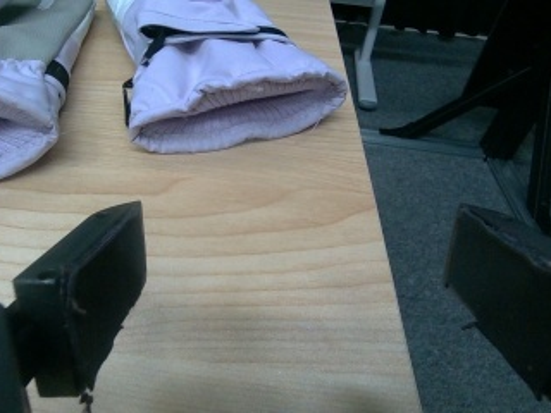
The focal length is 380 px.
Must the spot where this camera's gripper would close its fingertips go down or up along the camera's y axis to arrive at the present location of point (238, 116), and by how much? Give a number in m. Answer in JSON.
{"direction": "up", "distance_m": 0.053}

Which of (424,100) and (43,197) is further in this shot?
(424,100)

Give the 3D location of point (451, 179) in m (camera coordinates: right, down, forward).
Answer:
(0.541, -0.082, 1.175)

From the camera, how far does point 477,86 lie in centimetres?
122.0

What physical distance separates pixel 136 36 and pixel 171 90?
5.5 centimetres

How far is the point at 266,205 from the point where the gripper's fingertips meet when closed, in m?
0.059

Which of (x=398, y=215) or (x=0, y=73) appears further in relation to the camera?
(x=398, y=215)

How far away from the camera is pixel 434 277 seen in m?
0.902

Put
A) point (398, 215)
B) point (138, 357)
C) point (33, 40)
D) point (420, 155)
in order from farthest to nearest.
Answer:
point (420, 155), point (398, 215), point (33, 40), point (138, 357)

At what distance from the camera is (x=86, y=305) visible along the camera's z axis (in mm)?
66

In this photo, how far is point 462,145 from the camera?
128.6 centimetres

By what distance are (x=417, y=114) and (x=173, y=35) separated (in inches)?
54.04

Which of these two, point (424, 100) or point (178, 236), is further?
point (424, 100)

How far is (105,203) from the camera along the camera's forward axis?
16.1 centimetres

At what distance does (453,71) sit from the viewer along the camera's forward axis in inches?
68.00

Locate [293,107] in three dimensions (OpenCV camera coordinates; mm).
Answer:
(10, -53, 203)

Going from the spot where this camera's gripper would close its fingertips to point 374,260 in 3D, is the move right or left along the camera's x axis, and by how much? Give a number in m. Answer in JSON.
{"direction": "right", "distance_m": 0.037}

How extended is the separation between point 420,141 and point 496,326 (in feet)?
4.336

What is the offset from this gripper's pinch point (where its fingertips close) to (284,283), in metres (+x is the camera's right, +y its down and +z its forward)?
(0.000, 0.023, 0.030)

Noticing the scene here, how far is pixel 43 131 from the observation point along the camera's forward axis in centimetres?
16.2

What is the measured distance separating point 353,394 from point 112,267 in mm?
84

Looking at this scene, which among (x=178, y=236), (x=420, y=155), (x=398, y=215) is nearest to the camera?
(x=178, y=236)

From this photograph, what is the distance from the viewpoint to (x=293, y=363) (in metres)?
0.121

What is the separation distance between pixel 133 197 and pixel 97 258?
0.102 meters

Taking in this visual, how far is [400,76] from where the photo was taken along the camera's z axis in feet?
5.349

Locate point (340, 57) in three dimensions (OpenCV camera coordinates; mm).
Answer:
(49, -115, 290)

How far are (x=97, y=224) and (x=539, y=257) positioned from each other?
0.087 m
